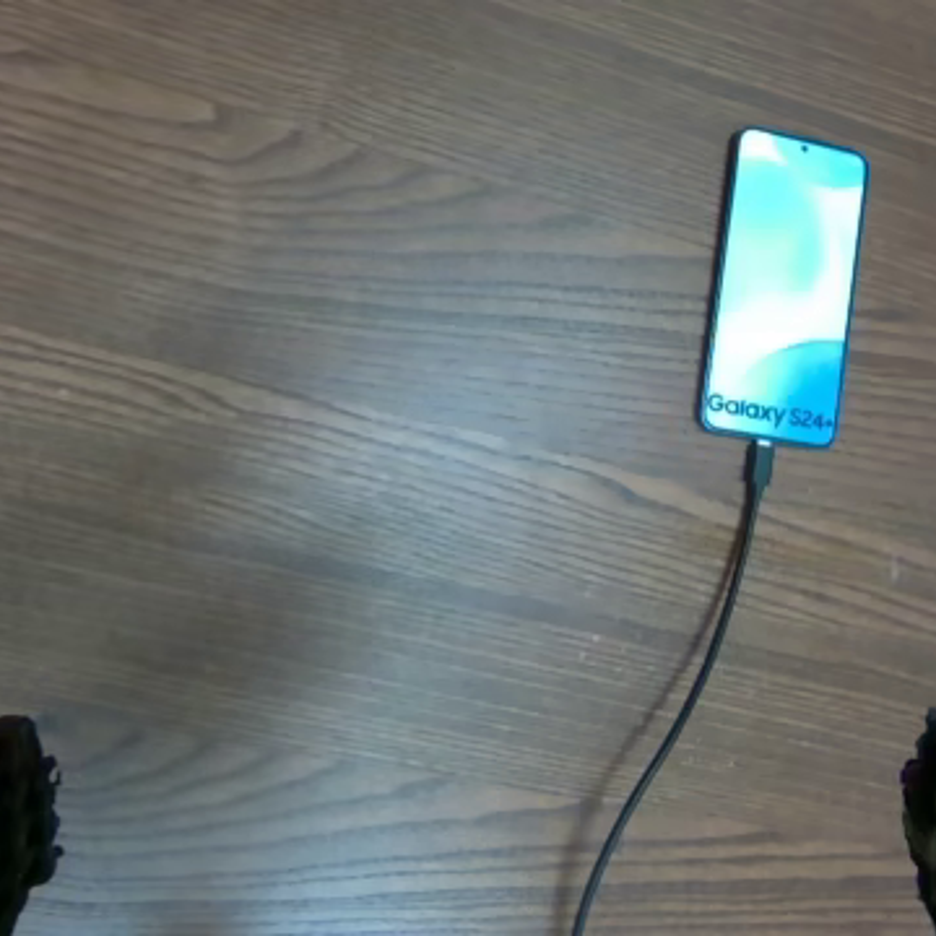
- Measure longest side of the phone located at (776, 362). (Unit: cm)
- 15.6 cm.
